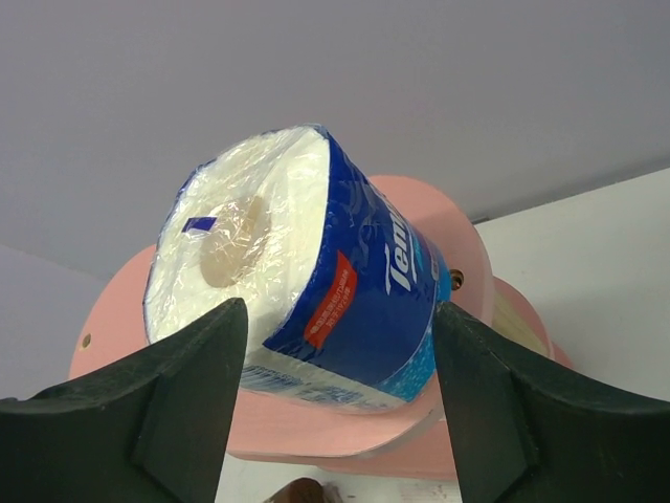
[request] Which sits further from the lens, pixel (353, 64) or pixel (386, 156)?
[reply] pixel (386, 156)
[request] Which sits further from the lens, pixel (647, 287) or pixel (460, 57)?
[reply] pixel (647, 287)
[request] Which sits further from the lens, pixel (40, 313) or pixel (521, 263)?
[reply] pixel (40, 313)
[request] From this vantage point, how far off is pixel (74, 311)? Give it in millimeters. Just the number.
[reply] 802
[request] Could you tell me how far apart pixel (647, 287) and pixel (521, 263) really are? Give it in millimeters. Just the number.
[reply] 146
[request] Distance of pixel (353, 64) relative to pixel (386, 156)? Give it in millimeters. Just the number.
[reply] 144
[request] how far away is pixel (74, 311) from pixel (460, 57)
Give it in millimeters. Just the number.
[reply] 745
